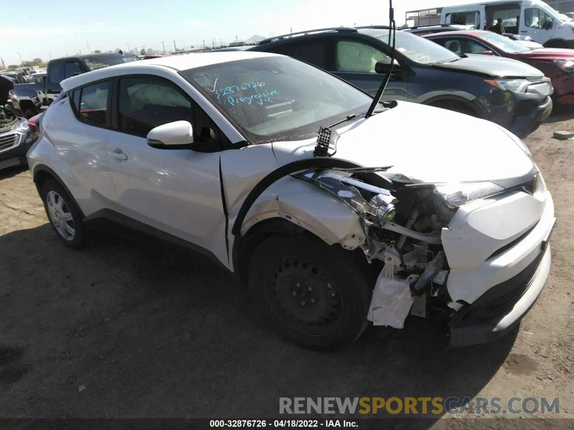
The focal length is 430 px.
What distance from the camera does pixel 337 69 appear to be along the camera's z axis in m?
6.30

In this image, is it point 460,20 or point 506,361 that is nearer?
point 506,361

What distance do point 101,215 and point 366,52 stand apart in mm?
4224

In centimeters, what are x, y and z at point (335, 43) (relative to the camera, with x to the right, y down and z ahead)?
(70, -249, 623)

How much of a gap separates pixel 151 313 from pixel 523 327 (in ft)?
8.58

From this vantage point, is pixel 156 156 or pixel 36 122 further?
pixel 36 122

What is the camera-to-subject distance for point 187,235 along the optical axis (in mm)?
3125

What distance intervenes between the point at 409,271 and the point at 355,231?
0.35 m

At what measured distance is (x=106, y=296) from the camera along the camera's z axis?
360cm

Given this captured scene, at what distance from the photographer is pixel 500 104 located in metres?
5.50

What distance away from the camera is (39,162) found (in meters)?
4.30

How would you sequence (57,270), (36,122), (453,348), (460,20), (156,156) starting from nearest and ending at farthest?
(453,348) < (156,156) < (57,270) < (36,122) < (460,20)

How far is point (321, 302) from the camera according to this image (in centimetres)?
250

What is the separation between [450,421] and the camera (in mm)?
2191

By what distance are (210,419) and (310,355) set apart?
71 cm

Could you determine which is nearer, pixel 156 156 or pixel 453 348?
pixel 453 348

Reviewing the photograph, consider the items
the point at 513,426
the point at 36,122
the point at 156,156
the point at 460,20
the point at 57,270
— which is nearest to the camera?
the point at 513,426

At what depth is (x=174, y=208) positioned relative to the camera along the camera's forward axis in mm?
3086

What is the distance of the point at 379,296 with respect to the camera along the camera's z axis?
7.29ft

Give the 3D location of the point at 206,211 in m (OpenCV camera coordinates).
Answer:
(-0.54, -0.03, 2.88)

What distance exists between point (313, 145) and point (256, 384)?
4.78 ft

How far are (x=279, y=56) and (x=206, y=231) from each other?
1747mm

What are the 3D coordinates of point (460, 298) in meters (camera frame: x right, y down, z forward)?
(0.83, 0.40, 2.05)
